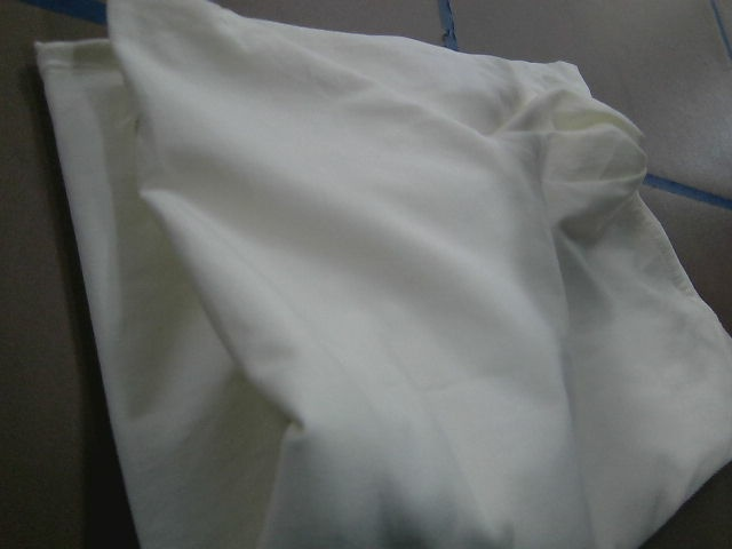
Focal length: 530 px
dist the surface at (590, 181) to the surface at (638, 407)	123 mm.
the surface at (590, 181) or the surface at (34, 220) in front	The surface at (34, 220).
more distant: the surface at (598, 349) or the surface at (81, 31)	The surface at (598, 349).
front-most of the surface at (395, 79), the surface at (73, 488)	The surface at (73, 488).
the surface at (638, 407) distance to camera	282 mm.
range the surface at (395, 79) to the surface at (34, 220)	161 mm.
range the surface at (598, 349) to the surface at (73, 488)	248 mm.
